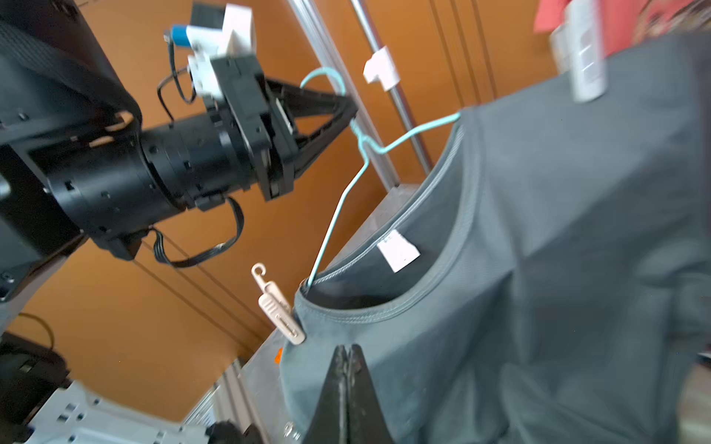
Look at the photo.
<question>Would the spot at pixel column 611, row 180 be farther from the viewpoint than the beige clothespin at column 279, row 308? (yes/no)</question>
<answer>no</answer>
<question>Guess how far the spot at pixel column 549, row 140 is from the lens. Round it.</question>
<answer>16cm</answer>
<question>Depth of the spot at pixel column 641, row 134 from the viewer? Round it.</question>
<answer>15cm</answer>
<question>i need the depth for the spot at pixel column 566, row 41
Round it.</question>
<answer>16cm</answer>
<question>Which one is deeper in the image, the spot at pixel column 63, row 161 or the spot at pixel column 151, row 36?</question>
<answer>the spot at pixel column 151, row 36</answer>
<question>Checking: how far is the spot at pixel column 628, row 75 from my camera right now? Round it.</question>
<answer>15cm</answer>
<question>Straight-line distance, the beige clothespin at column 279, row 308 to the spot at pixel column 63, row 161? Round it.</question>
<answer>16cm</answer>
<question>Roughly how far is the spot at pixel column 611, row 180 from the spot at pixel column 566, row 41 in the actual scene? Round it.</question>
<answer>9cm</answer>
